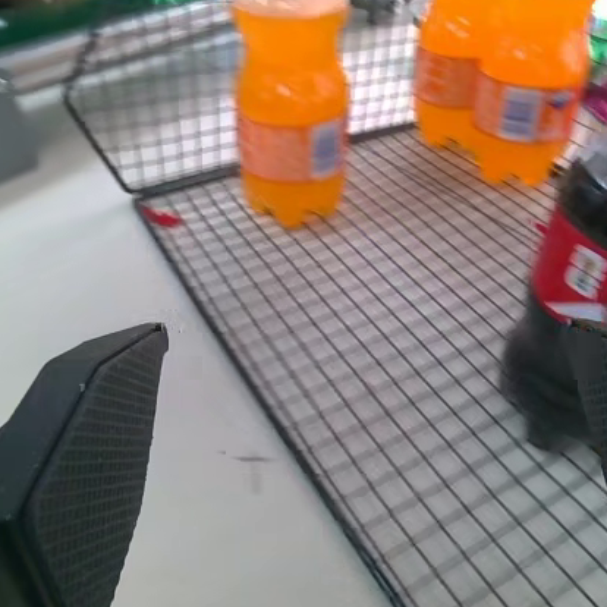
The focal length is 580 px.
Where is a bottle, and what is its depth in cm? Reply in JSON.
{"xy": [288, 0], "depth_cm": 26.3}
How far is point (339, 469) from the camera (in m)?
0.222
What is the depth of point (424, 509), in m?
0.210
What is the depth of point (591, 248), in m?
0.171
